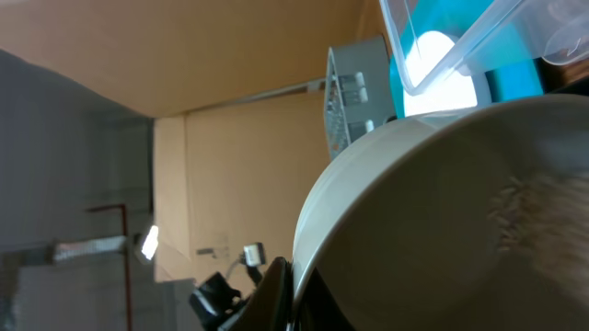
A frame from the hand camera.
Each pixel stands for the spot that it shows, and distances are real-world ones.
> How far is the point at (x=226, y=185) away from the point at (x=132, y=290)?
2.07 m
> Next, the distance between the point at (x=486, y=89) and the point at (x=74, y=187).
2.99 m
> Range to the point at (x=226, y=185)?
1.26 m
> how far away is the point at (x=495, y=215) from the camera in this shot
0.13 m
